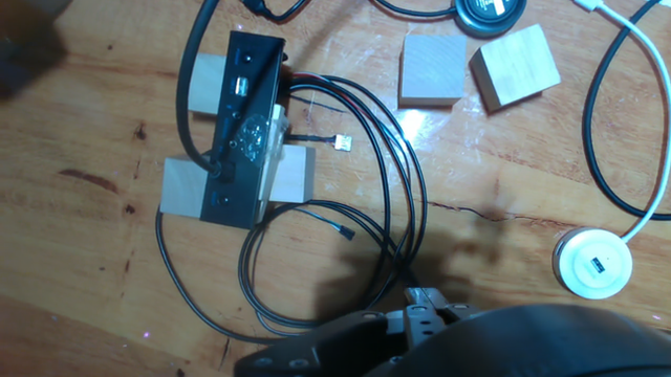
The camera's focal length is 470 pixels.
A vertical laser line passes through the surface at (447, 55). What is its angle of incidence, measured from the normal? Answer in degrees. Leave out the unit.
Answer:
2
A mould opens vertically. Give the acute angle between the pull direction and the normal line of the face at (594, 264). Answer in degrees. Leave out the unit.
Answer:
1
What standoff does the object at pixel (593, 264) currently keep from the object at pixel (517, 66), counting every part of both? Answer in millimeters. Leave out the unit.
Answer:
121
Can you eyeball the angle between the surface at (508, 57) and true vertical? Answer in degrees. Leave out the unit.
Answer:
88
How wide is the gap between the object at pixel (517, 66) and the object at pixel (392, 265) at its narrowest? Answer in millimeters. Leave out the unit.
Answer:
71
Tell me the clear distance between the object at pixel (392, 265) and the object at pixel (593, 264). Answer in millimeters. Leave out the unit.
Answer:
109
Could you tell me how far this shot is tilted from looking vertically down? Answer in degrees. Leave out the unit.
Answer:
7
